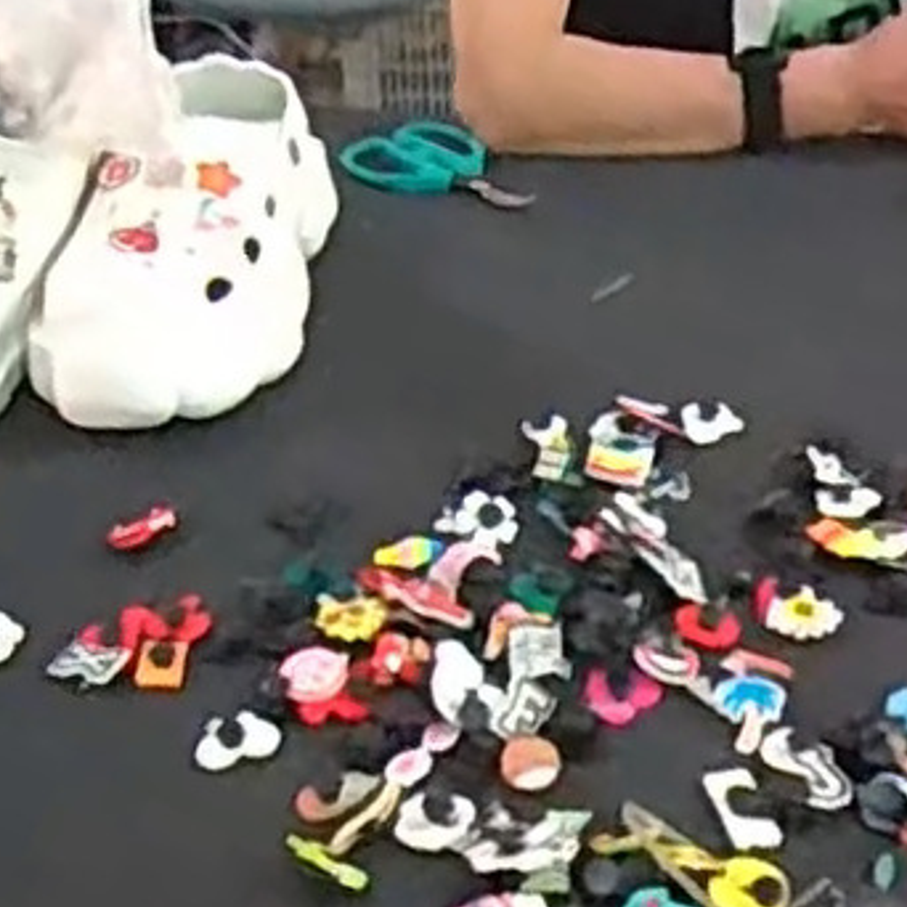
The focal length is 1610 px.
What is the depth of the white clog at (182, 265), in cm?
83.6
